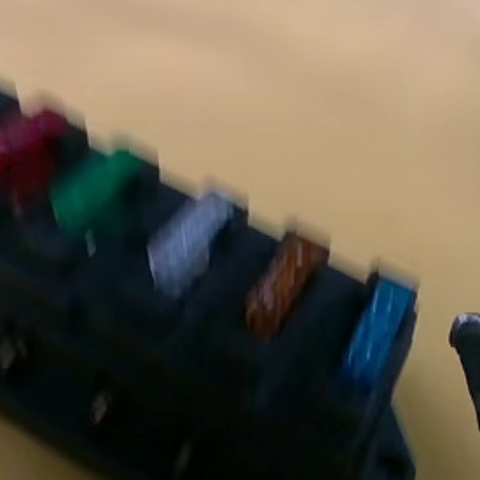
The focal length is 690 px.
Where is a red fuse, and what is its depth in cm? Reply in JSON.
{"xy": [14, 161], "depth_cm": 11.9}
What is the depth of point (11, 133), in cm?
12.1
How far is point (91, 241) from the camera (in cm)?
11.5
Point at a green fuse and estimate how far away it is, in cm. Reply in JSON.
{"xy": [81, 196], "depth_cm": 11.6}
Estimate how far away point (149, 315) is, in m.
0.11
